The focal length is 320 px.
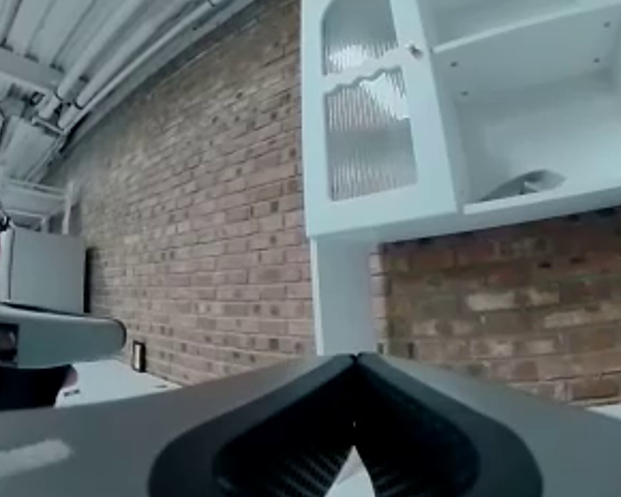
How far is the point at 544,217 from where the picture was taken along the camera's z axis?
58.5 centimetres

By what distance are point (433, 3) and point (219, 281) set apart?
121.3 cm

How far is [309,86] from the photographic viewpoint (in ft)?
2.16

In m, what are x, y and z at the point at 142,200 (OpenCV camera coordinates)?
(-0.959, -0.250, 1.757)

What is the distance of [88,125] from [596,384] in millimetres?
3768

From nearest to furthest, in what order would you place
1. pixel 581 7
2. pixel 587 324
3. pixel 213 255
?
pixel 581 7 → pixel 587 324 → pixel 213 255

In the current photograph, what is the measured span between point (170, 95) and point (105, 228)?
1001 millimetres

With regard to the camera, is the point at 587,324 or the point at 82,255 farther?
the point at 82,255

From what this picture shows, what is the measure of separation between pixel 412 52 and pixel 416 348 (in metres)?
0.71

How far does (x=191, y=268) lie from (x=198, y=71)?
1.04 m

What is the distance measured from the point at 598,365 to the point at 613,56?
0.69 metres

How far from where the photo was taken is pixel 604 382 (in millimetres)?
540

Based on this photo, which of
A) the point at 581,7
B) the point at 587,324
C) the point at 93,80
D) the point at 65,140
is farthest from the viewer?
the point at 65,140

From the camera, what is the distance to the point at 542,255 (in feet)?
2.09

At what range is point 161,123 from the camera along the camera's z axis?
1726 millimetres

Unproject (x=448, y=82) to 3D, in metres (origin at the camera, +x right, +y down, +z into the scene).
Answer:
(0.297, -0.360, 0.602)

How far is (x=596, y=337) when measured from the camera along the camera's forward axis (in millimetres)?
559

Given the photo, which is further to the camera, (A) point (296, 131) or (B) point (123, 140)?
(B) point (123, 140)

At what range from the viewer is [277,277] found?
43.68 inches

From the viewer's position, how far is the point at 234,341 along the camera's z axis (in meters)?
1.22

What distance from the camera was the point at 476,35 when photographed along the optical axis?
1.502 feet

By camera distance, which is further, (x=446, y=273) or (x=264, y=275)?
(x=264, y=275)

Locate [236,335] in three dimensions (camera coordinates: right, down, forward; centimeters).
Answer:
(-27.7, 32.4, 121.4)
